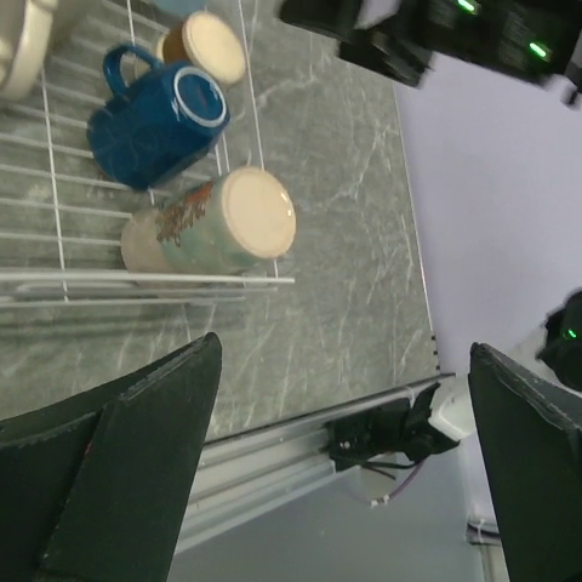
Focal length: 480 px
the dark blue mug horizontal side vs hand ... Left.
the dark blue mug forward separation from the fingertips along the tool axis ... 0.250 m.
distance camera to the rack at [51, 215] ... 0.421 m.
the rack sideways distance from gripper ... 0.277 m to the left.
